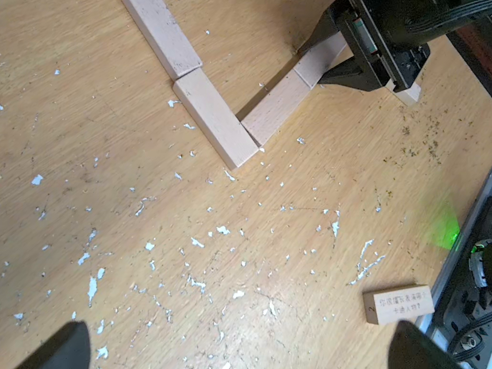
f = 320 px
The plain plank at (226,133) is roughly 3.1cm across.
The physical length of the plain plank at (226,133) comes to roughly 9.0cm.
